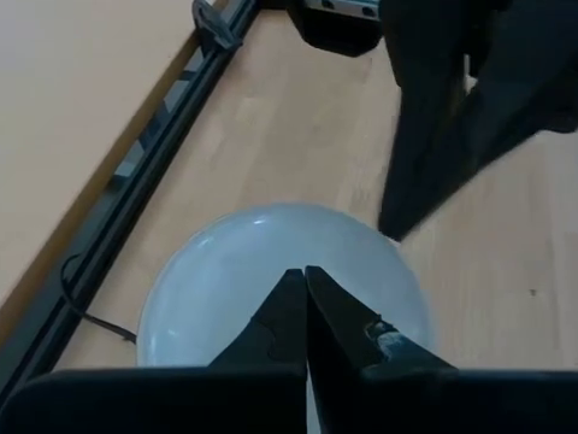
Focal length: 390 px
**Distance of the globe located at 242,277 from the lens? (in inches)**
About 5in.

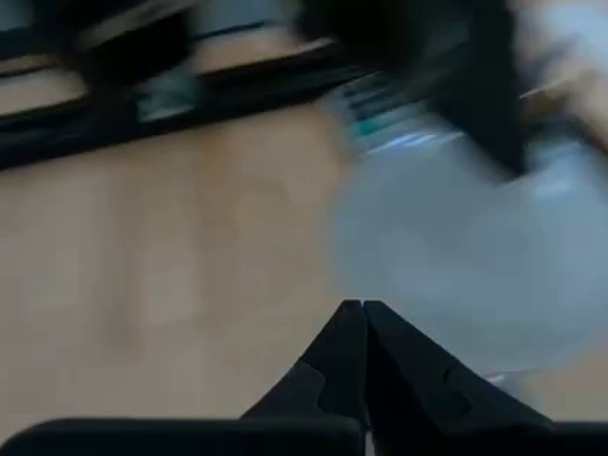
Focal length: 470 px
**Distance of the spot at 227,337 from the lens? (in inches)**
About 12in.

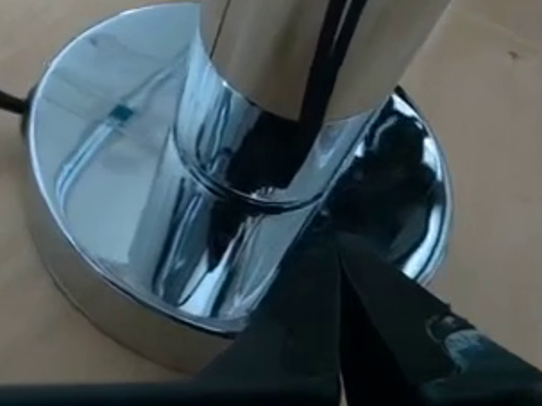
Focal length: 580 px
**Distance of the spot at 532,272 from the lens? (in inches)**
About 6in.

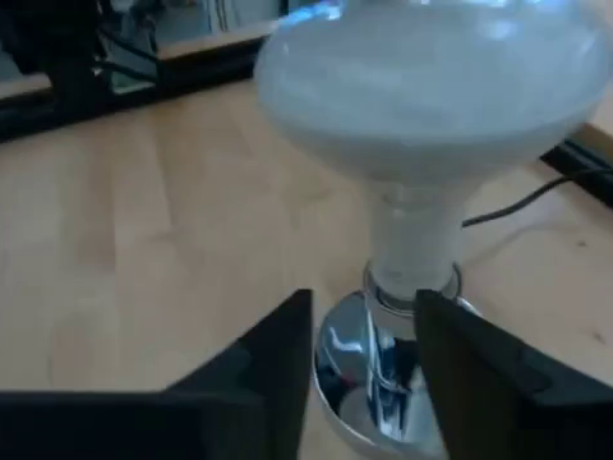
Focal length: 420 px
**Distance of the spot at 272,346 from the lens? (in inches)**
About 3in.

